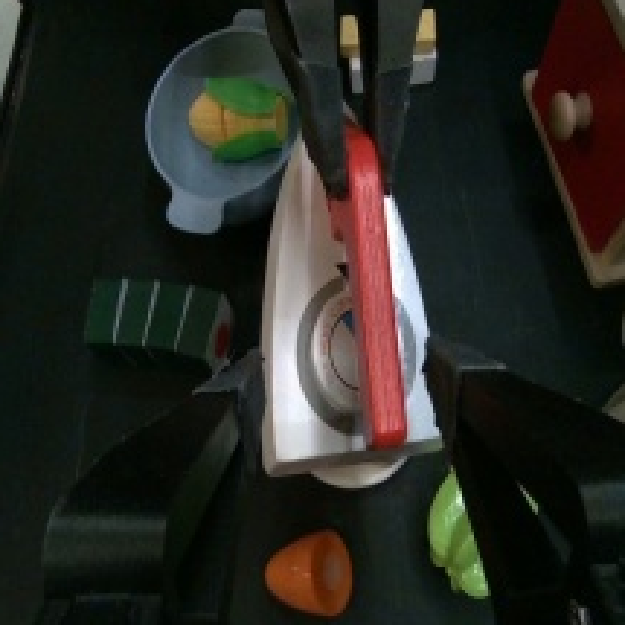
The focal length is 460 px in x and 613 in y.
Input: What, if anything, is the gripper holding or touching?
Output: The toy iron's red handle
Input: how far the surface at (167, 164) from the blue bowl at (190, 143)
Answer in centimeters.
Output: approx. 3.7 centimeters
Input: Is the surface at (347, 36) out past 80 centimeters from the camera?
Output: no
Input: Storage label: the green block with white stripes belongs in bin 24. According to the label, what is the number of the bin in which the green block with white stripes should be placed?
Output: The block should be placed in bin 24.
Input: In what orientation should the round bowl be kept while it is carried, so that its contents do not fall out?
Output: Upright
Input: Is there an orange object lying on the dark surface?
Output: Yes, there is.
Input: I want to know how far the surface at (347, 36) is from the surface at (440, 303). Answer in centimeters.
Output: approx. 18.7 centimeters
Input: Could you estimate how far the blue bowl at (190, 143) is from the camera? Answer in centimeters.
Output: approx. 37.6 centimeters
